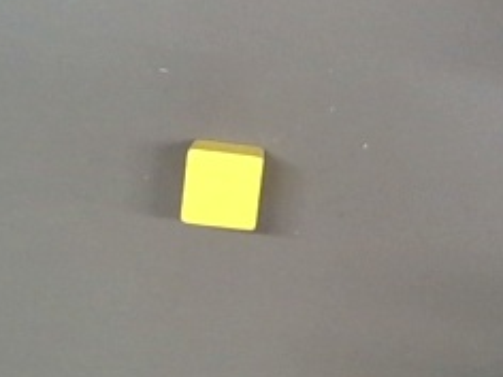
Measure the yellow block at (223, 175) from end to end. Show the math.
Actual span: about 5.4 cm
Opposite edges: (218, 225), (227, 143)
Apparent span = sqrt((227 - 218)^2 + (225 - 143)^2) = 82 px
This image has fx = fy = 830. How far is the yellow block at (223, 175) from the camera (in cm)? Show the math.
Distance = focal length * actual span / apparent span = 830 * 5.4 / 82 = 54.7 cm
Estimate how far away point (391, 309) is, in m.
0.602
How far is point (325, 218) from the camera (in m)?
0.593
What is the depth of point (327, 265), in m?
0.596
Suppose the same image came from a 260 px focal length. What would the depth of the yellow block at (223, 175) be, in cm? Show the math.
Distance = focal length * actual span / apparent span = 260 * 5.4 / 82 = 17.1 cm
